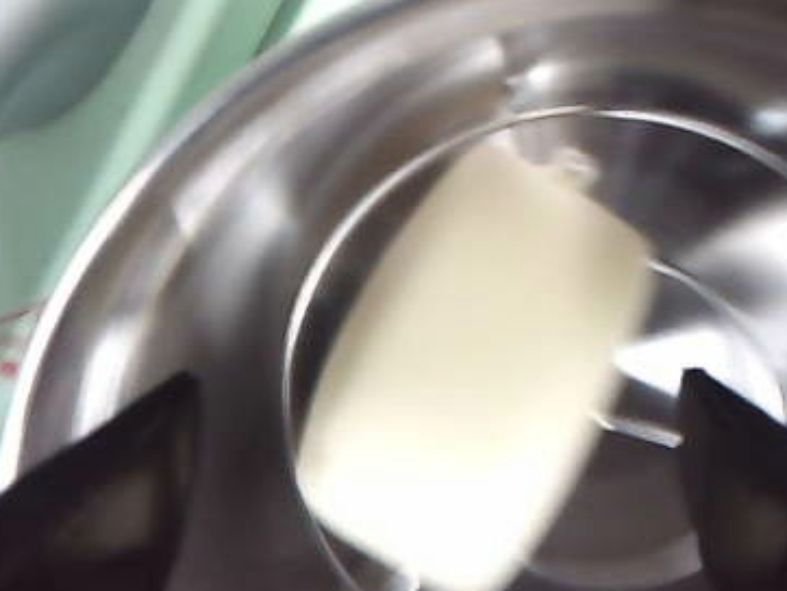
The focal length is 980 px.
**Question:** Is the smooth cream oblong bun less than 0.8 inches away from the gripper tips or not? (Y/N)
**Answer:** Y.

